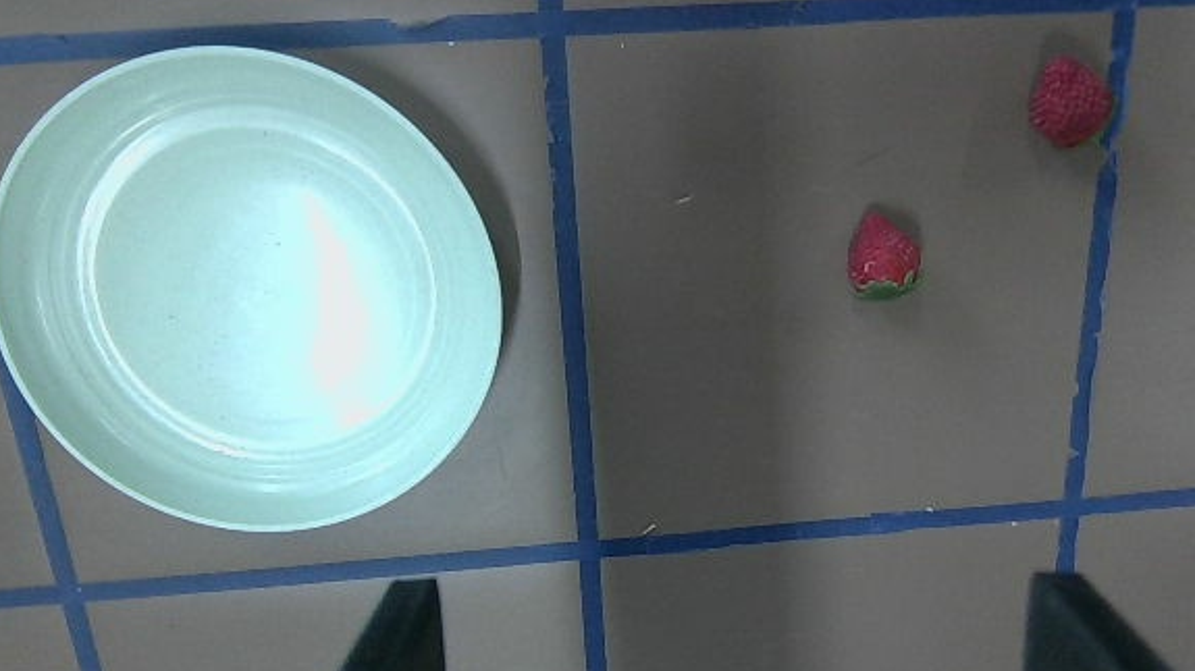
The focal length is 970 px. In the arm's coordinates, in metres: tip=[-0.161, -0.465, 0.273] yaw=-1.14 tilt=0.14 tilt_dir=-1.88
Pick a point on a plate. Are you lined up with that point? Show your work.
Plate: pixel (242, 275)
Going straight down, the gripper lands at: (634, 261)
Offset right in the image ≈ -0.163 m
Offset up in the image ≈ 0.001 m
Image right, in the arm's axes = (cos(yaw), sin(yaw)) = (cos(-1.14), sin(-1.14)) = (0.418, -0.909)
Image up, in the arm's axes = (-sin(yaw), cos(yaw)) = (0.909, 0.418)
Move = offset right · image right + offset up · image up = -0.163 · (0.418, -0.909) + 0.001 · (0.909, 0.418) = (-0.067, 0.149) m
Goal = tip + move = (-0.161, -0.465) + (-0.067, 0.149) = (-0.228, -0.316) m
Length of the move = √((-0.067)² + 0.149²) = 0.163 m
Lined up (within 0.02 m)? 0.163 ≥ 0.02, so no
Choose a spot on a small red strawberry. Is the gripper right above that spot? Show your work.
Small red strawberry: pixel (1073, 98)
Going straight down, the gripper lands at: (634, 261)
Offset right in the image ≈ 0.178 m
Offset up in the image ≈ 0.066 m
Image right, in the arm's axes = (cos(yaw), sin(yaw)) = (cos(-1.14), sin(-1.14)) = (0.418, -0.909)
Image up, in the arm's axes = (-sin(yaw), cos(yaw)) = (0.909, 0.418)
Move = offset right · image right + offset up · image up = 0.178 · (0.418, -0.909) + 0.066 · (0.909, 0.418) = (0.134, -0.134) m
Goal = tip + move = (-0.161, -0.465) + (0.134, -0.134) = (-0.027, -0.599) m
Length of the move = √(0.134² + (-0.134)²) = 0.190 m
Lined up (within 0.02 m)? 0.190 ≥ 0.02, so no
